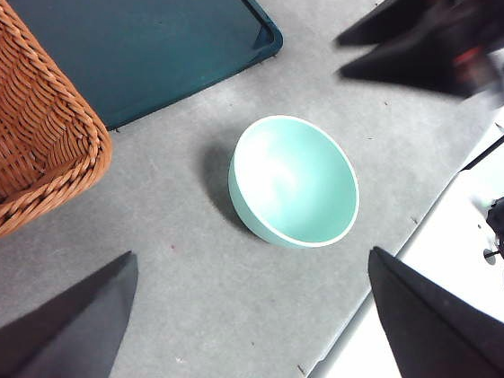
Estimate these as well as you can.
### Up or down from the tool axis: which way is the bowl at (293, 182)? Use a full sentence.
In the gripper's own frame, pointing straight at the bowl at (293, 182) requires the gripper to move down.

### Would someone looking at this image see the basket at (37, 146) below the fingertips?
No.

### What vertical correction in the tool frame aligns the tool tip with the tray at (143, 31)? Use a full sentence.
On the wrist cam picture, the tray is away from where the fingers aim, vertically, by 5.1 centimeters up.

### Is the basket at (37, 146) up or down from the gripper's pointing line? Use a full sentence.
In the gripper's own frame, the vertical direction toward the basket at (37, 146) is down.

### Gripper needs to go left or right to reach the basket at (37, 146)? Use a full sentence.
In this image, the basket sits on the gripper's left.

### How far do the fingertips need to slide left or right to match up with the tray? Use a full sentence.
The lateral move that lines the hand up with the tray is 11.1 centimeters left.

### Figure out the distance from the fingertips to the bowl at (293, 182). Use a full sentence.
Distance from the claw tips to the bowl is estimated at 28.9 centimeters.

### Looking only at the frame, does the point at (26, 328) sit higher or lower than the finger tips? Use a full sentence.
In the frame, the point at (26, 328) appears lower than the finger tips.

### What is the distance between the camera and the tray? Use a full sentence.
The depth at the tray is 40.5 centimeters.

